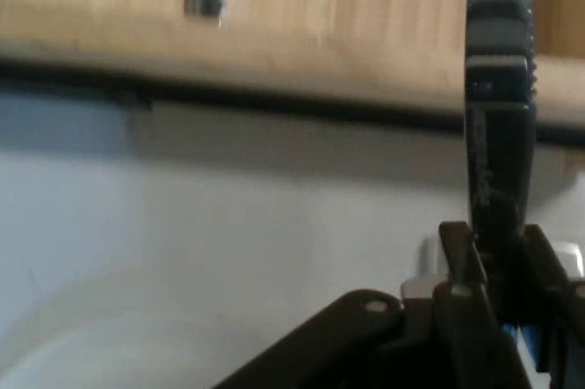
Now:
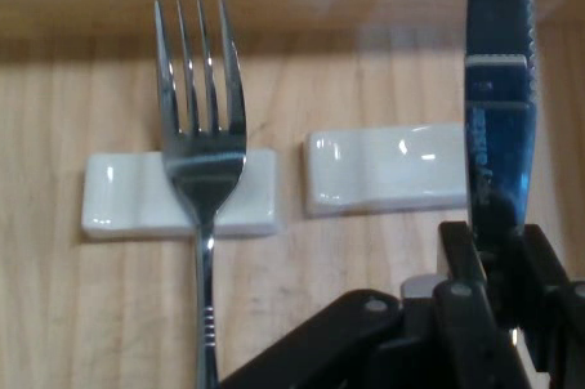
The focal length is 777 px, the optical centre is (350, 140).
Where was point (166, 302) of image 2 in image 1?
out of view
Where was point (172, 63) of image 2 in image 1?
out of view
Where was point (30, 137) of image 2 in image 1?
out of view
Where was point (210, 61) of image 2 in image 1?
out of view
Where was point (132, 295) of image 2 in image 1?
out of view
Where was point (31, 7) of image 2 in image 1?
out of view
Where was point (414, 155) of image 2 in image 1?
out of view
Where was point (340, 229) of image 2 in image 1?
out of view
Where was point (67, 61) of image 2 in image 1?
out of view
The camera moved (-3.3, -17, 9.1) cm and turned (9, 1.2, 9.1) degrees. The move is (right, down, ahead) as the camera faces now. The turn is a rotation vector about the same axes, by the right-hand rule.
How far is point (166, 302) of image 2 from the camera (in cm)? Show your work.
Same point in image 1: out of view, so can't triangulate
Depth ≈ 30.8 cm
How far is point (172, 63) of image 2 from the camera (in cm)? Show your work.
Same point in image 1: out of view, so can't triangulate
Depth ≈ 30.6 cm
